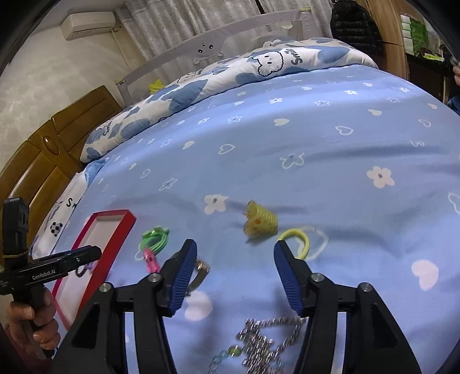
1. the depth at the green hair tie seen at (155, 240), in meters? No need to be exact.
0.25
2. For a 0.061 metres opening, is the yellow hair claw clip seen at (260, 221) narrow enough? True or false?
True
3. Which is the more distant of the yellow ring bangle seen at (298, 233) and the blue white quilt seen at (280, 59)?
blue white quilt
